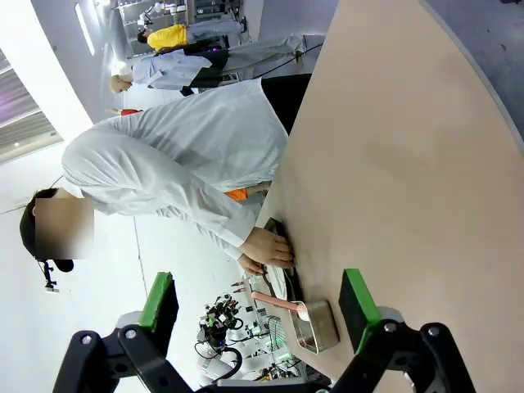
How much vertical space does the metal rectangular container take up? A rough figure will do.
5 centimeters

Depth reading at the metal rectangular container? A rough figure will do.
57 centimeters

